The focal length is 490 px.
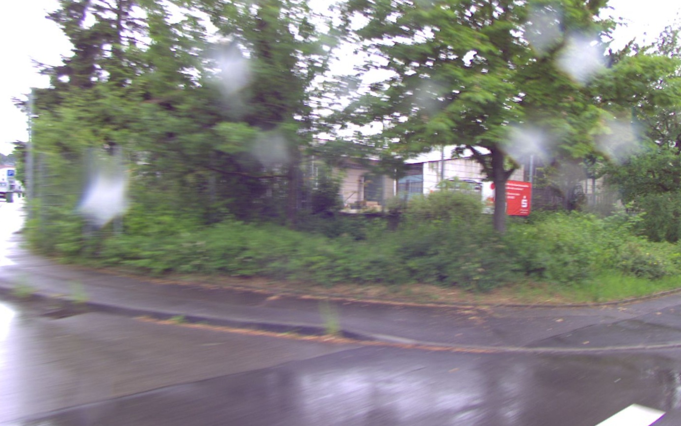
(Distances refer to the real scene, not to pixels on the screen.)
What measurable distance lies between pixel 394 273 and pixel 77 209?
19.8ft

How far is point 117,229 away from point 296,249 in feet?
12.1

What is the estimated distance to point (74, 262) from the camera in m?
9.41

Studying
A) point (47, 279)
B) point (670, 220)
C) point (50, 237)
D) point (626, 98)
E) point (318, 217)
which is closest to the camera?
point (47, 279)

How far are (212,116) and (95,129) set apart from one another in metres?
6.22

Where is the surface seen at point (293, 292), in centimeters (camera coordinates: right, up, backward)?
(-78, -126, -803)

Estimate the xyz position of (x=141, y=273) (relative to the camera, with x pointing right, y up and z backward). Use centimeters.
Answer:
(-361, -106, -874)

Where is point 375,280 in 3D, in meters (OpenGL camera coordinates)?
(0.59, -1.12, -8.31)

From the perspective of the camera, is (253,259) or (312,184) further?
(312,184)

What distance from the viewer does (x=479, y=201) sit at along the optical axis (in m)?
13.9

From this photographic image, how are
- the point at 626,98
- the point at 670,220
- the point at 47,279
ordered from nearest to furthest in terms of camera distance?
the point at 47,279, the point at 626,98, the point at 670,220

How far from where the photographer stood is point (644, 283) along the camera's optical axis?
9.94 m

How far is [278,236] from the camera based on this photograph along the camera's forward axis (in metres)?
8.91

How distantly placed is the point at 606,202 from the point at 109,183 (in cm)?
2057

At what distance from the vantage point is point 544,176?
19921 millimetres

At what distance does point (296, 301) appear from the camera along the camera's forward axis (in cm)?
744

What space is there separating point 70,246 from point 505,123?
27.3ft

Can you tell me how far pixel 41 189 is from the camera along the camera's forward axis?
1076cm

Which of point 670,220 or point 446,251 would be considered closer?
point 446,251

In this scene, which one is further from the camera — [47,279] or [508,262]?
[508,262]

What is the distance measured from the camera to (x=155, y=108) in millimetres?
9352

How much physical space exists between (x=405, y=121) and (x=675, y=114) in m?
14.7

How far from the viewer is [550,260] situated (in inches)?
354
